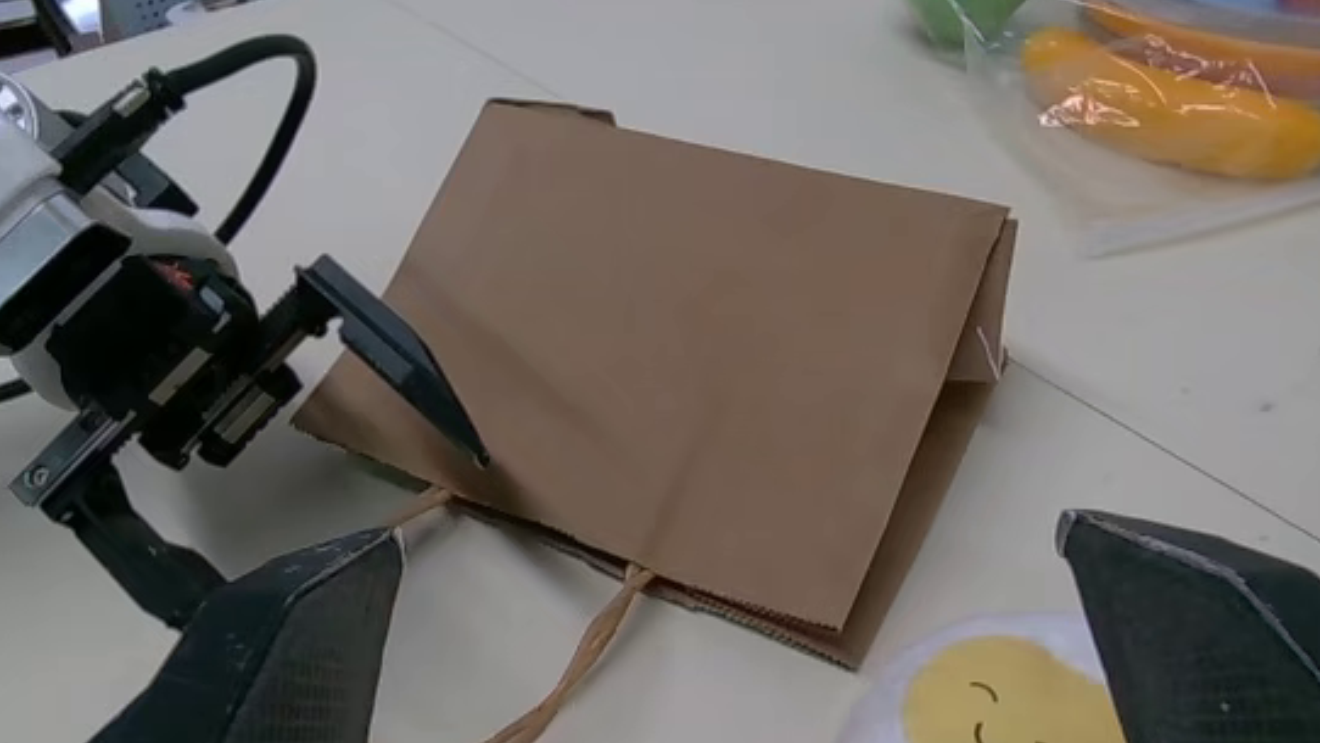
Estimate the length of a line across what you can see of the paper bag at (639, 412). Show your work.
Real size ≈ 14.2 cm
Edges: (575, 551), (757, 160)
Apparent size = √((757 - 575)² + (551 - 160)²) = 431 px
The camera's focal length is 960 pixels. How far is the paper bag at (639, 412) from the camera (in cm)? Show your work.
Depth = focal length × real size / apparent size = 960 × 14.2 / 431 = 31.6 cm
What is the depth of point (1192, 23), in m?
0.432
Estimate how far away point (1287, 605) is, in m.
0.069
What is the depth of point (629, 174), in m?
0.330
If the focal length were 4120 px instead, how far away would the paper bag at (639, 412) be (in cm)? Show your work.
Depth = focal length × real size / apparent size = 4120 × 14.2 / 431 = 135.7 cm
